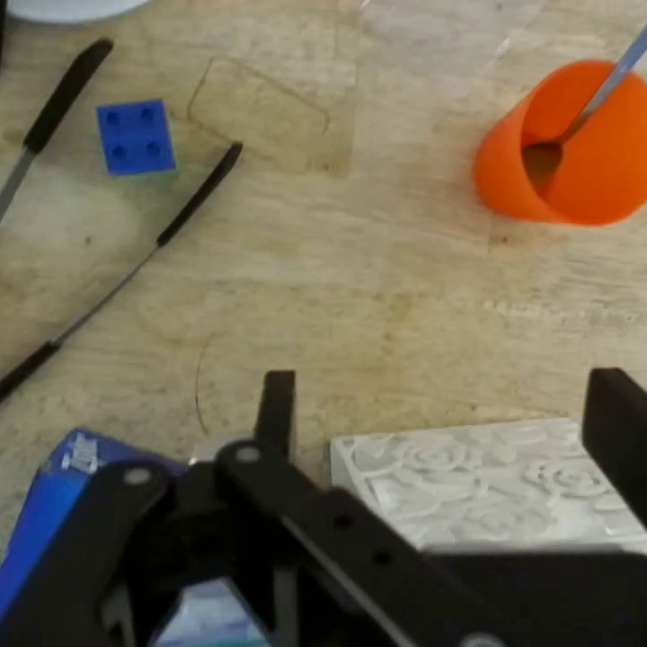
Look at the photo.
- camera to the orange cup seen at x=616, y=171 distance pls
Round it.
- 13 in.
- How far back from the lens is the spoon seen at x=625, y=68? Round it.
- 12 in.
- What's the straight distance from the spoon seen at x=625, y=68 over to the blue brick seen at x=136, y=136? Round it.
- 9 in.
